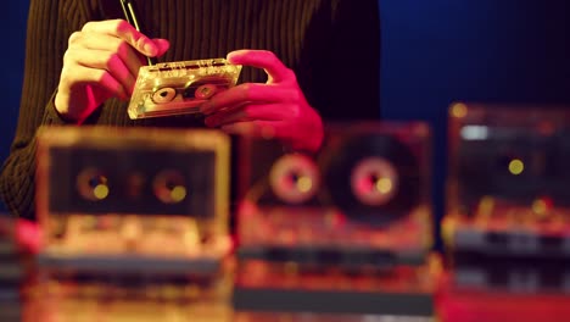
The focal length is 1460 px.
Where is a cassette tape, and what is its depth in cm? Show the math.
Pixel: (340, 198)
Edges: (238, 215), (428, 186)
Size in pixels = √((428 - 238)² + (215 - 186)²) = 192 px
Real size ≈ 10.8 cm
Depth = focal length × real size / size in pixels = 1460 × 10.8 / 192 = 82.1 cm
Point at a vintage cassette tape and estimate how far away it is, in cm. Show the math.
Pixel: (134, 200)
Edges: (37, 193), (227, 207)
Size in pixels = √((227 - 37)² + (207 - 193)²) = 191 px
Real size ≈ 10.6 cm
Depth = focal length × real size / size in pixels = 1460 × 10.6 / 191 = 81.0 cm
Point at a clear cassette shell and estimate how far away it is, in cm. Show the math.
Pixel: (179, 87)
Edges: (129, 103), (240, 68)
Size in pixels = √((240 - 129)² + (103 - 68)²) = 116 px
Real size ≈ 8.8 cm
Depth = focal length × real size / size in pixels = 1460 × 8.8 / 116 = 110.8 cm
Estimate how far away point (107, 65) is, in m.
1.125
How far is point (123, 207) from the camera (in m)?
0.820
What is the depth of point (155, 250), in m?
0.802
